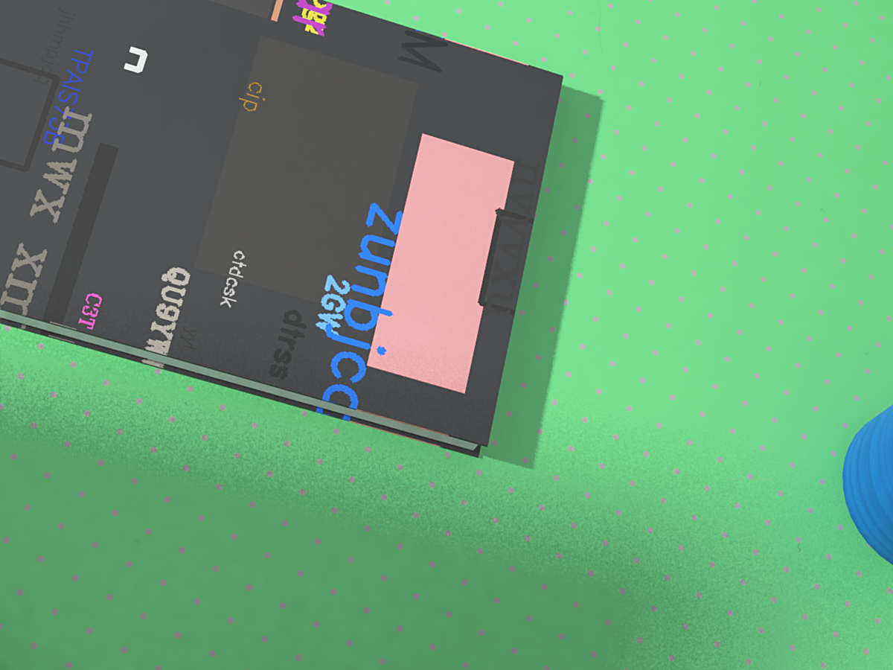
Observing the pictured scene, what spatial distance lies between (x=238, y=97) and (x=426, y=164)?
0.060 meters

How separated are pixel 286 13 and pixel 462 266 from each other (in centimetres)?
9.7

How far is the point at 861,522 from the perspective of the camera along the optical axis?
0.550 metres

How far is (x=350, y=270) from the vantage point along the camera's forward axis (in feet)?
1.748

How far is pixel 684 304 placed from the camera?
569mm

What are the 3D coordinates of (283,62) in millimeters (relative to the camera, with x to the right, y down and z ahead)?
(-49, -83, 553)

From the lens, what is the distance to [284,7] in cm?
56.0

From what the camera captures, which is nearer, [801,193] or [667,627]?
[667,627]

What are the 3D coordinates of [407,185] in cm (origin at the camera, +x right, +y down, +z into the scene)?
(-1.2, -4.5, 54.8)

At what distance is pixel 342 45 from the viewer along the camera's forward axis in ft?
1.838

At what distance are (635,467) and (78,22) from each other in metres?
0.212

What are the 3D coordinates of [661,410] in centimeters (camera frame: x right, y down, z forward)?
(6.5, 2.3, 55.3)

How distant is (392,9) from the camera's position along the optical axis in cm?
58.3

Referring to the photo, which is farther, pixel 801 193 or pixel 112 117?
pixel 801 193

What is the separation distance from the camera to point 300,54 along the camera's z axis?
55.5 centimetres

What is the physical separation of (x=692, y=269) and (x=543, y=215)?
0.050 metres

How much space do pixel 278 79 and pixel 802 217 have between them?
0.176m

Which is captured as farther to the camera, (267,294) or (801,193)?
(801,193)

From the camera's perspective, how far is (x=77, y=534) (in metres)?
0.496

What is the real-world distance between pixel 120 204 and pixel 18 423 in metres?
0.070

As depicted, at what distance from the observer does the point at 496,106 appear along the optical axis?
1.855 feet
